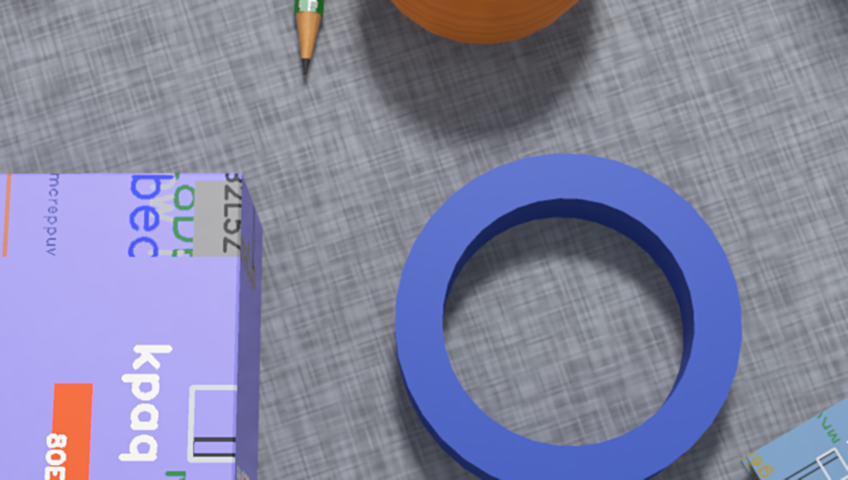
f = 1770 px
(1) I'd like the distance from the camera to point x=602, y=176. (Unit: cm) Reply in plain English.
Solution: The distance between the lens and point x=602, y=176 is 54.2 cm.
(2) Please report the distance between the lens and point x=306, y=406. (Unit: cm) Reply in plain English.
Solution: The z-distance from the camera to point x=306, y=406 is 55.0 cm.
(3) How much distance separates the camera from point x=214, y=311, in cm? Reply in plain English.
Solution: The estimated depth of point x=214, y=311 from the camera is 48.9 cm.
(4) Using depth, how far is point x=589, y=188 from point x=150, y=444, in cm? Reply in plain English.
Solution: From point x=589, y=188 to point x=150, y=444 it is 15.6 cm.
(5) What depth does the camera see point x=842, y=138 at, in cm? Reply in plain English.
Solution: From where the picture was taken, point x=842, y=138 is about 57.0 cm away.
